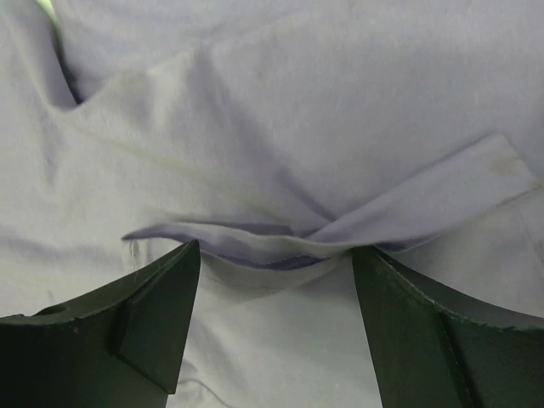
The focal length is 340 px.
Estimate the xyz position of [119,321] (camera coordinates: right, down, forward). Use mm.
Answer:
(-36, 25, 74)

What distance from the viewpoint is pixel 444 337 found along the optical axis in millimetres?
68

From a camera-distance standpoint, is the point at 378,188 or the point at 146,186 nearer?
the point at 378,188

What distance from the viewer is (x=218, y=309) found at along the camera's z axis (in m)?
0.187

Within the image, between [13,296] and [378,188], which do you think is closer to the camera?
[378,188]

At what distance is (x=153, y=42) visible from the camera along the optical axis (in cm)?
16.2

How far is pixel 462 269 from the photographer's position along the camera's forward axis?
0.143 meters

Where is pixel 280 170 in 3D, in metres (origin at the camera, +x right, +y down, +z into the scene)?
(0.001, -0.018, 0.157)

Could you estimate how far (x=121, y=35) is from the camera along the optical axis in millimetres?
166

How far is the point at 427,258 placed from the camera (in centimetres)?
14.6

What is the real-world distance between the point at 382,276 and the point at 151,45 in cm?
15.0

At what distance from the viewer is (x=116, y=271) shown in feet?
0.668

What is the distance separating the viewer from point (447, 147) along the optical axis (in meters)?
0.134

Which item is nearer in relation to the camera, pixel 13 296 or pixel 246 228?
pixel 246 228

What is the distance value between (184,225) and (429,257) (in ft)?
0.401

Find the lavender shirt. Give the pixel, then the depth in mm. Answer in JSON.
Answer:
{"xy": [297, 102], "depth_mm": 148}

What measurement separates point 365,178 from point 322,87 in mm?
43

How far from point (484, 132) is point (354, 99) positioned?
2.05 inches
